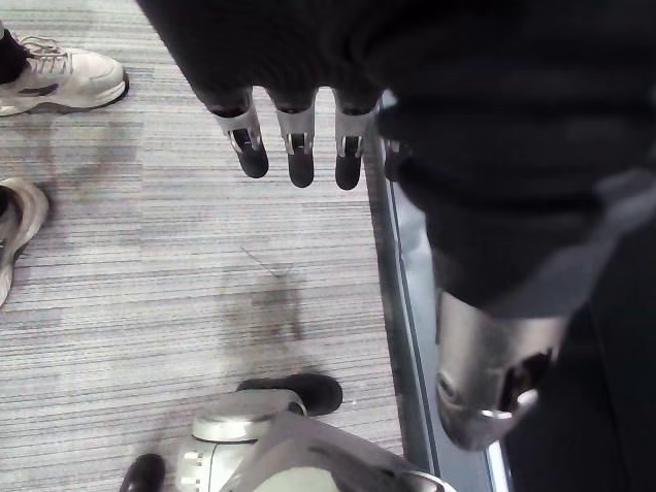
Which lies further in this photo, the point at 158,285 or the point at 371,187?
the point at 371,187

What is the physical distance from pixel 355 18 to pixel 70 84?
30.65 inches

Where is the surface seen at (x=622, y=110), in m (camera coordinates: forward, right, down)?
(0.051, 0.049, -0.022)

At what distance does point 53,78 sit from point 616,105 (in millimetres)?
820

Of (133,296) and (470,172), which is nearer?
(470,172)

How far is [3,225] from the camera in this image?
0.494 meters

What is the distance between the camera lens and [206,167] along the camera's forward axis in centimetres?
63.8

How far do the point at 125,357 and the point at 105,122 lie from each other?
0.451 metres

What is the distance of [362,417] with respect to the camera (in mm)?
541

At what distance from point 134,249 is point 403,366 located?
51.2 centimetres

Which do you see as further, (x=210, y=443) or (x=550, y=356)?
(x=210, y=443)

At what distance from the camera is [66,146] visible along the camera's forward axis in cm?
60.7

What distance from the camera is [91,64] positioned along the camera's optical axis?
0.617 m

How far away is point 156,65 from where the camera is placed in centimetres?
69.1

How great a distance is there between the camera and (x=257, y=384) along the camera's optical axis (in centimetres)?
53.5

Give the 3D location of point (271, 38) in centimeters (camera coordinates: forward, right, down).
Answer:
(7.0, -1.2, -4.5)

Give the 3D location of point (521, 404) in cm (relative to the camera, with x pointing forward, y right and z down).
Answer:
(9.9, 6.3, 5.2)

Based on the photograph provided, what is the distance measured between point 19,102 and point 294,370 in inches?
27.85

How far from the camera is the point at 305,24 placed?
0.210 ft

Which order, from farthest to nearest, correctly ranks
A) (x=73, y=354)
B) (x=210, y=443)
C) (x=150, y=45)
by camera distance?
(x=150, y=45) → (x=73, y=354) → (x=210, y=443)

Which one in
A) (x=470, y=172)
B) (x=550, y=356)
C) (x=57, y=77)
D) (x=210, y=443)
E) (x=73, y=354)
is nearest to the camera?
(x=470, y=172)

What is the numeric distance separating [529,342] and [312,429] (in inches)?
6.68

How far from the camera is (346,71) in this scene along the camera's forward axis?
0.252ft
